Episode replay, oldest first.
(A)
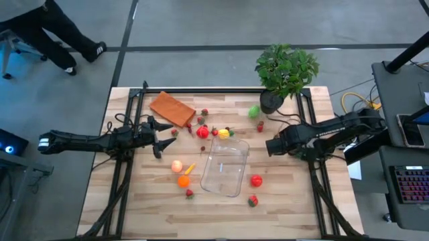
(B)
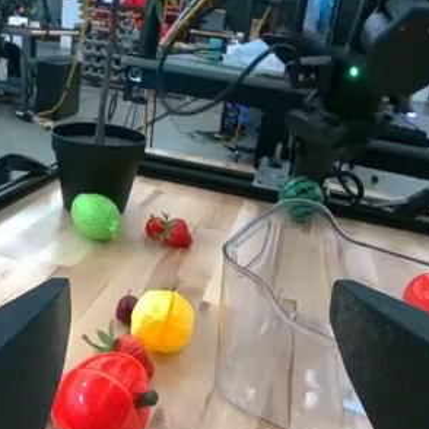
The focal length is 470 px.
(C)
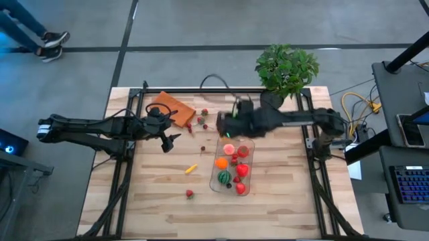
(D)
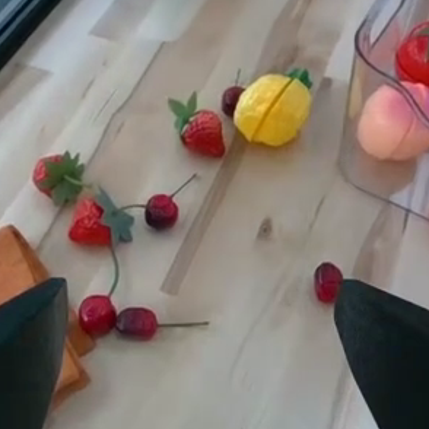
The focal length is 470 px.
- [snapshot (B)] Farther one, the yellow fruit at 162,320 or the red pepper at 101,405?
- the yellow fruit
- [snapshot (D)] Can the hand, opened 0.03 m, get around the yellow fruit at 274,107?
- no
